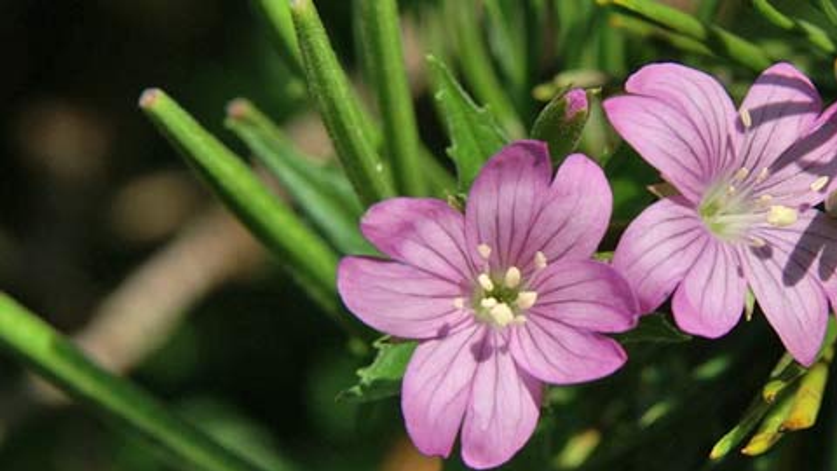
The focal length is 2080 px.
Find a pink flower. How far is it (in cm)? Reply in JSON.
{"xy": [492, 299], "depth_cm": 15.1}
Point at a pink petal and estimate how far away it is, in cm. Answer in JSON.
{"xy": [497, 407], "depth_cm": 14.2}
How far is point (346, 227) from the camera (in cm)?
17.1
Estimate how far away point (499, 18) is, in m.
0.187
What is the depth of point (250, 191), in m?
0.160
